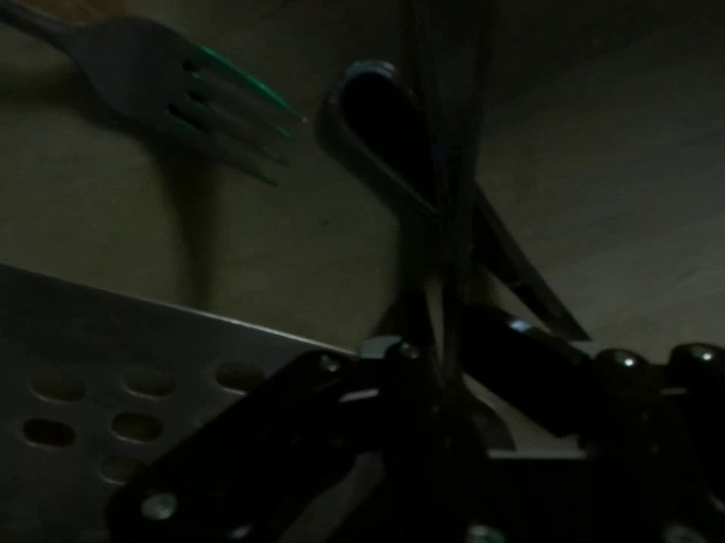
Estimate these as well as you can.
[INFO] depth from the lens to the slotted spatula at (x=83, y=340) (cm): 16
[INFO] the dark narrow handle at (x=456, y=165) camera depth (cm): 16
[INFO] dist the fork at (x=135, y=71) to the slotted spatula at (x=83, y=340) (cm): 8
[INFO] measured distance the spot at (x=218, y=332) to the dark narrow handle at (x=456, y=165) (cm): 9
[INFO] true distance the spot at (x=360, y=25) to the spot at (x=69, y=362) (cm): 13
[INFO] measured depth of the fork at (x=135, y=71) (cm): 15
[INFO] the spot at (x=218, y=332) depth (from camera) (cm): 17
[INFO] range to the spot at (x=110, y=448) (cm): 18
